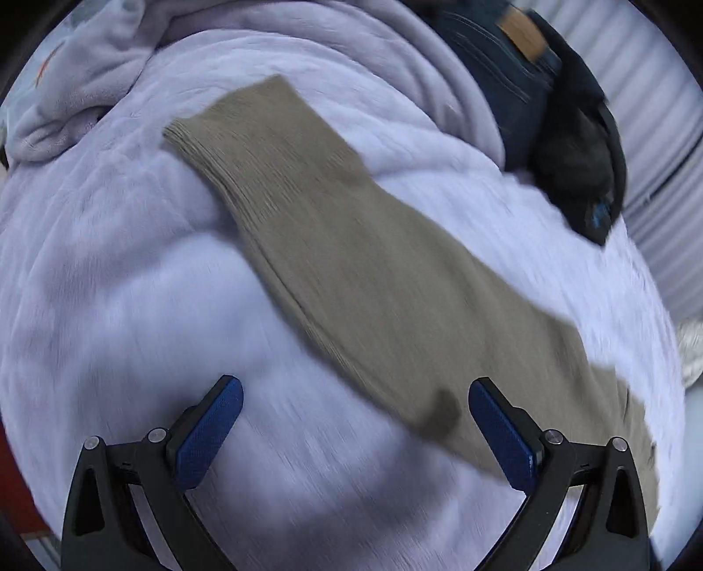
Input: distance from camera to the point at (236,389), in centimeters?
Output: approx. 8.6 centimeters
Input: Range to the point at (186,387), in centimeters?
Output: approx. 8.2 centimeters
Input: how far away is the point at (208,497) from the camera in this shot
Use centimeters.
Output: approx. 6.7 centimeters
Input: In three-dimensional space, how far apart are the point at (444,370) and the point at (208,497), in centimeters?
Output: approx. 11.7 centimeters
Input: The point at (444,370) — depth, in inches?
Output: approx. 4.8 inches
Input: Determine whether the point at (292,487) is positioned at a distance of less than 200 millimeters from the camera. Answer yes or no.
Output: yes
